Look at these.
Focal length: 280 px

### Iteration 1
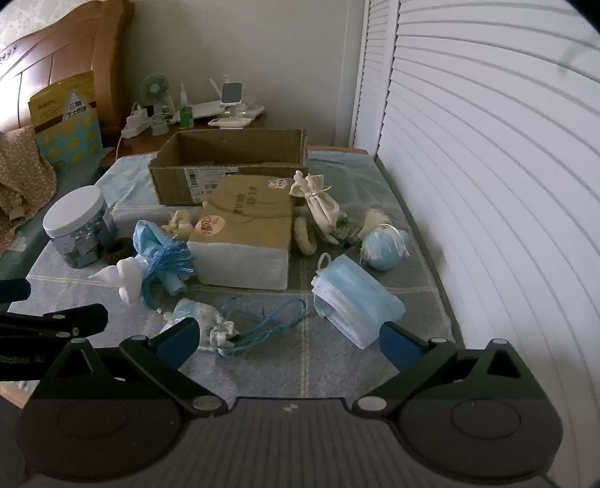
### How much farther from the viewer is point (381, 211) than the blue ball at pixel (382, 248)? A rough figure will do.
10 cm

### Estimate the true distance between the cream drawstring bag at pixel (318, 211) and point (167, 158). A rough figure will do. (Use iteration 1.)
28 cm

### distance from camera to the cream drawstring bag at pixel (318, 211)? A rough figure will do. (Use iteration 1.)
28 cm


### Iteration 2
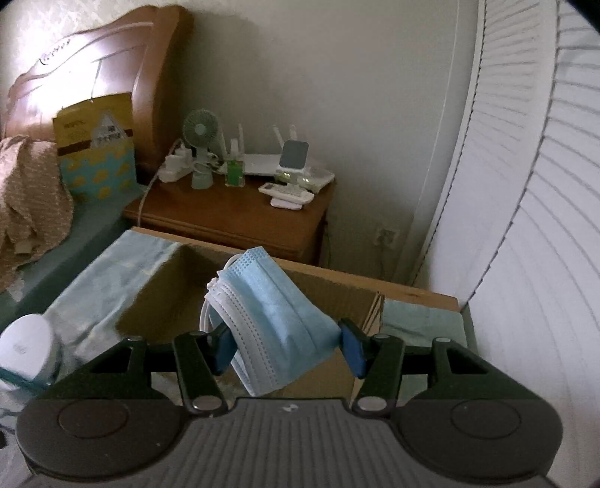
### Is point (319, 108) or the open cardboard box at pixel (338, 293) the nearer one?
The open cardboard box at pixel (338, 293)

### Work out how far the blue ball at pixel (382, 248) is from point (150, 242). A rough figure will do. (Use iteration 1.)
24 cm

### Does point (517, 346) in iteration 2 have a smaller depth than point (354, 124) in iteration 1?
Yep

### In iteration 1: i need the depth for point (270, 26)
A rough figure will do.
72 cm

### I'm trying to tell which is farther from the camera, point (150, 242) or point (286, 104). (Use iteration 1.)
Point (286, 104)

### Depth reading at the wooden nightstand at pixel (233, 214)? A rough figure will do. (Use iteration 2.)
61 cm

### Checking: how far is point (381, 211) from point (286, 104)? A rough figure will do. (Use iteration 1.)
78 cm

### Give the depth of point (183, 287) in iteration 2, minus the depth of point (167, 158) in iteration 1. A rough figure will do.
-8 cm

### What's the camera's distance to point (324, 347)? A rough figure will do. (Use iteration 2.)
12 cm

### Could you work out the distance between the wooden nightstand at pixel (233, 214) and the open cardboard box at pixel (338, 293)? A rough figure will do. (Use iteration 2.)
40 cm

